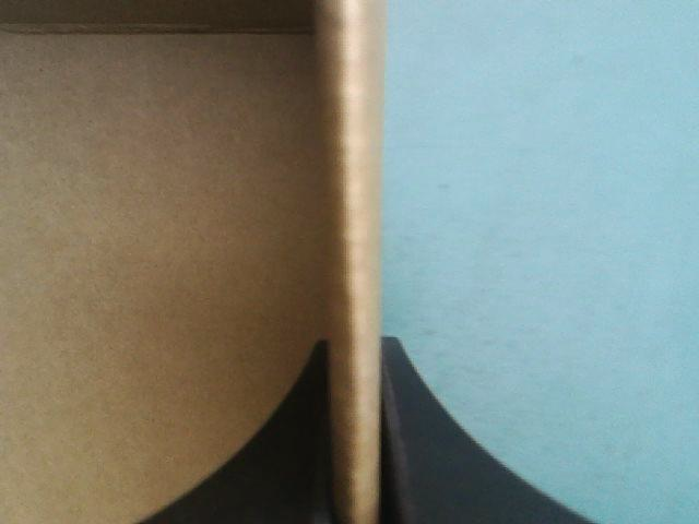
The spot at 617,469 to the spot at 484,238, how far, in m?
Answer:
0.129 m.
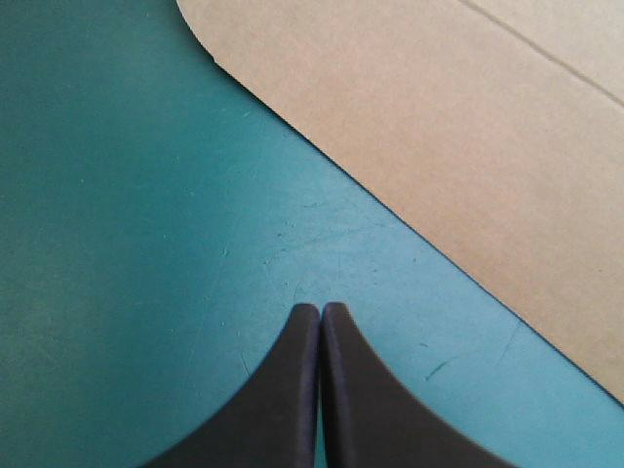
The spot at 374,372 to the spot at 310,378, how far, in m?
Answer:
0.012 m.
